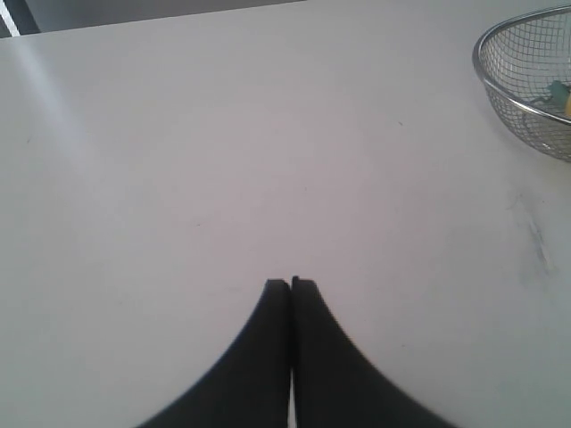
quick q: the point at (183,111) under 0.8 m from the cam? Yes.
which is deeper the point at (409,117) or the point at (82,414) The point at (409,117).
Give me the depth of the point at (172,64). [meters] 0.551 m.
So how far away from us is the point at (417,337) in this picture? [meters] 0.248 m.
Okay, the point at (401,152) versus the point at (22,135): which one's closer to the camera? The point at (401,152).
